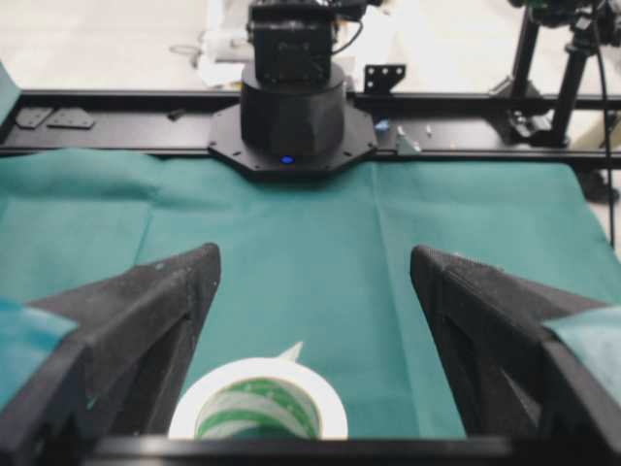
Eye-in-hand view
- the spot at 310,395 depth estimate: 0.420 m
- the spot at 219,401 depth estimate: 0.429 m
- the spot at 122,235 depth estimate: 0.652 m
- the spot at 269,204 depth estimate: 0.696 m
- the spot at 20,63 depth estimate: 3.126 m
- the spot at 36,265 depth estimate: 0.610 m
